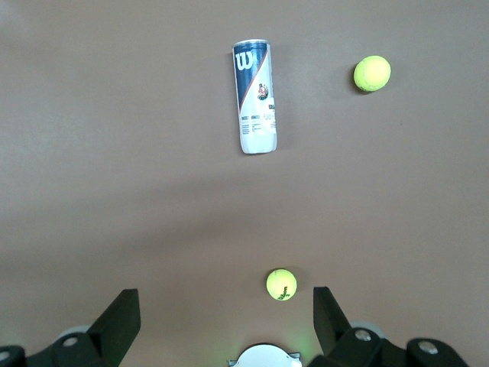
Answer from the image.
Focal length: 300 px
- Before the grasp: does the can at (252, 55) fit within a 2 inches grip aperture?
- No.
- how long the can at (252, 55) in real life
Reply in plain English.
- Around 8.2 inches, longest side.
- What's the z-distance of the can at (252, 55) from the camera? Reply in plain English.
- I'd estimate 21.4 inches.
